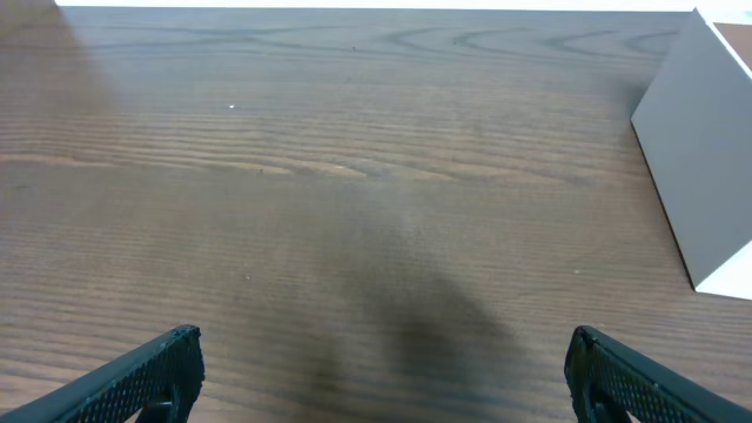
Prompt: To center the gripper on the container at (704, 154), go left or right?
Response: right

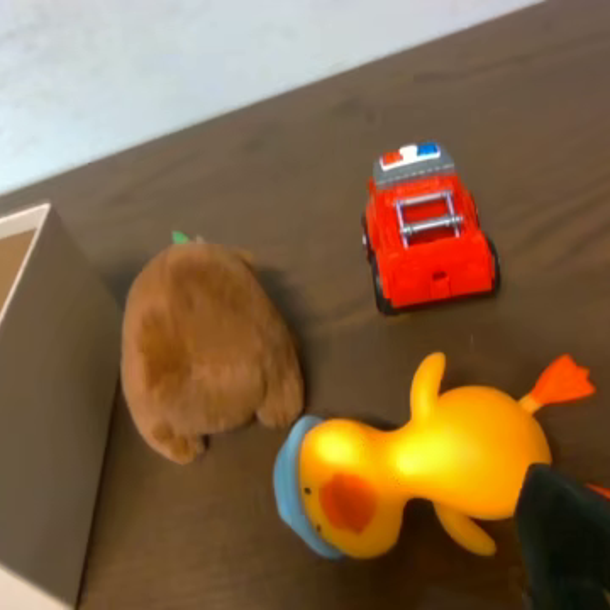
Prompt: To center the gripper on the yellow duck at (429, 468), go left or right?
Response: right

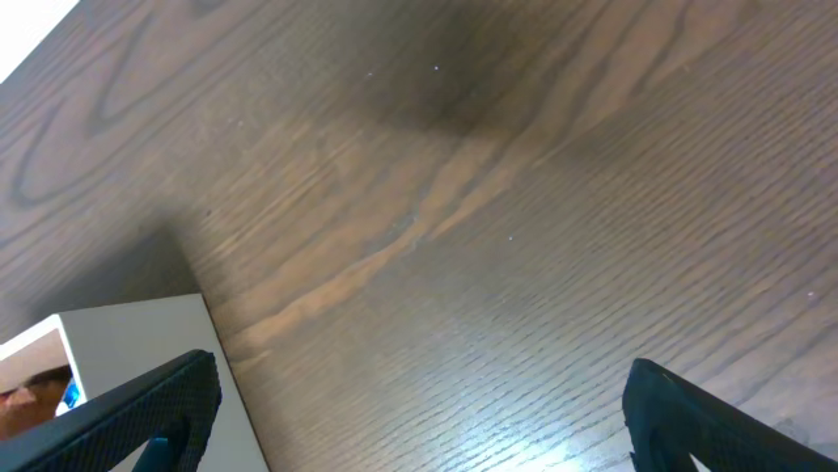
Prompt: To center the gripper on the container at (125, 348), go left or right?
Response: left

